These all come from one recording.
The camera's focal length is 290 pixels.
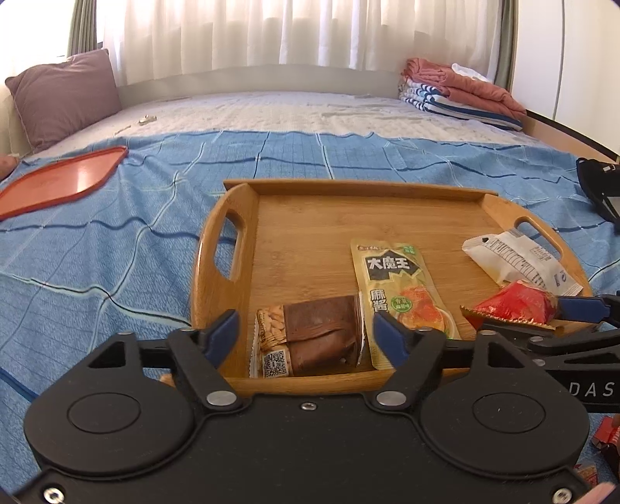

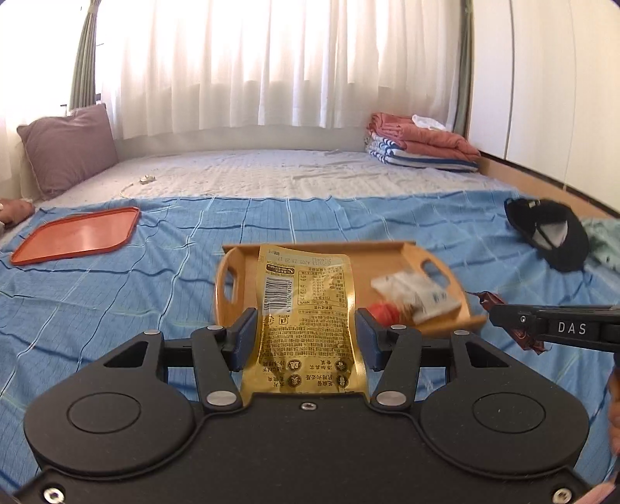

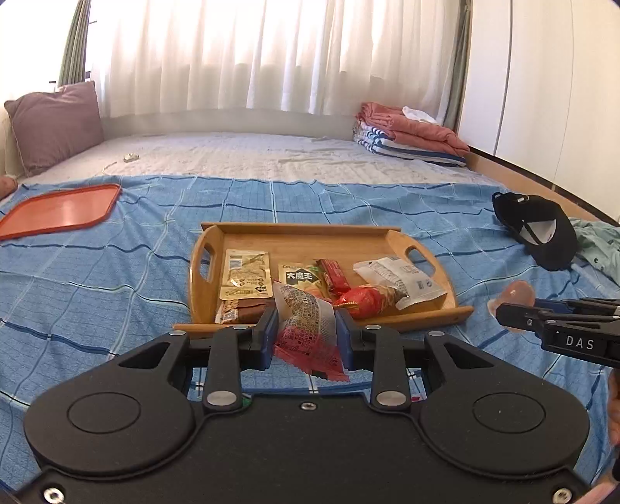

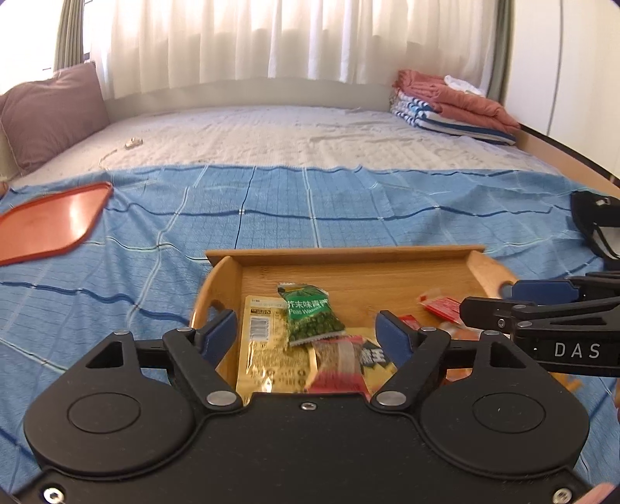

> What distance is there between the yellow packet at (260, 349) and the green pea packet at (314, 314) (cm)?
The distance separating the yellow packet at (260, 349) and the green pea packet at (314, 314) is roughly 5.7 centimetres.
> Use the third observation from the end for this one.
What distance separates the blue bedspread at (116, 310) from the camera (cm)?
The camera sees the blue bedspread at (116, 310) at a depth of 35.3 centimetres.
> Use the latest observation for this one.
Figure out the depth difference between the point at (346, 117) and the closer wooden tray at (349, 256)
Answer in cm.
Relative to the camera, the point at (346, 117) is deeper than the wooden tray at (349, 256) by 81.3 centimetres.
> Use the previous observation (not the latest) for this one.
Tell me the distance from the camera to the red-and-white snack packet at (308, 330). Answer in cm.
The red-and-white snack packet at (308, 330) is at a depth of 14.2 centimetres.
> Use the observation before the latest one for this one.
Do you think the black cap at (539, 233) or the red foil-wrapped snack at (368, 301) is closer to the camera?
Depth-wise, of the black cap at (539, 233) and the red foil-wrapped snack at (368, 301), the nearer is the red foil-wrapped snack.
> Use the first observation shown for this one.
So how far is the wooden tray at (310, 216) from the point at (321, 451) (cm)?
The distance of the wooden tray at (310, 216) from the point at (321, 451) is about 26.3 centimetres.
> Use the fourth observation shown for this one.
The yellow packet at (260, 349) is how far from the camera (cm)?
The camera sees the yellow packet at (260, 349) at a depth of 23.7 centimetres.
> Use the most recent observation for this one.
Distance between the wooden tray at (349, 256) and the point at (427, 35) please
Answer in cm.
Between the wooden tray at (349, 256) and the point at (427, 35), the distance is 152.1 centimetres.
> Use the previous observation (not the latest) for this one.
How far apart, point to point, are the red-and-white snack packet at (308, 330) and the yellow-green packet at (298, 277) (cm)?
Going straight from the red-and-white snack packet at (308, 330) to the yellow-green packet at (298, 277) covers 25.3 centimetres.
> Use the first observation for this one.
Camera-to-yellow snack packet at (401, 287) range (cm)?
The yellow snack packet at (401, 287) lies at roughly 20.8 centimetres from the camera.
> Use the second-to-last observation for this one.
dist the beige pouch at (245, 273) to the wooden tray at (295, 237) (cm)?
A string stretched from the beige pouch at (245, 273) to the wooden tray at (295, 237) would measure 14.7 centimetres.
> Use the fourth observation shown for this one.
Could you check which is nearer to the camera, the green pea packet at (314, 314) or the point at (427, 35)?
Between the green pea packet at (314, 314) and the point at (427, 35), the one that comes first in depth is the green pea packet at (314, 314).
